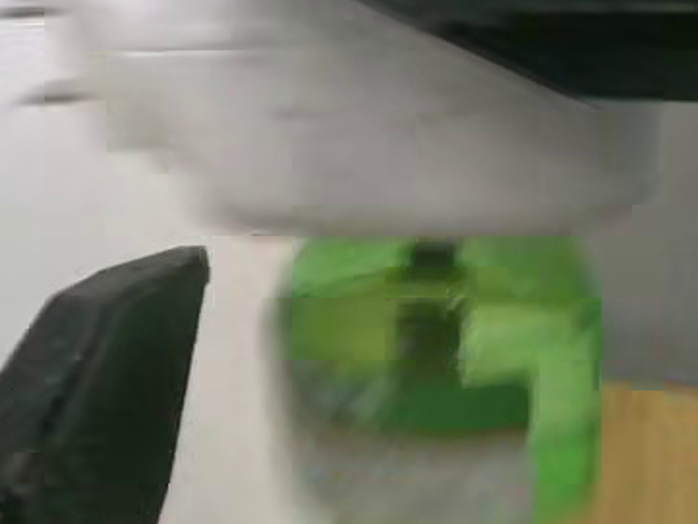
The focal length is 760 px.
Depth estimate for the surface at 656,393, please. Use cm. 48.5
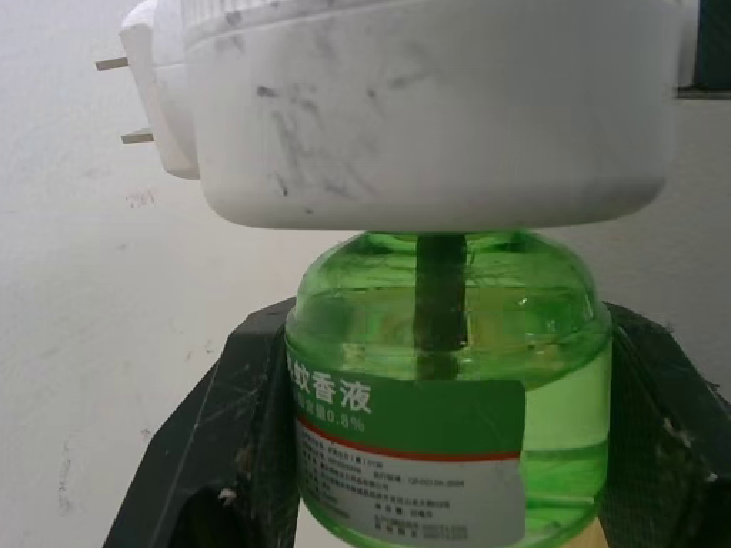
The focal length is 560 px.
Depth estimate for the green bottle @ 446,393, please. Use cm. 6.0
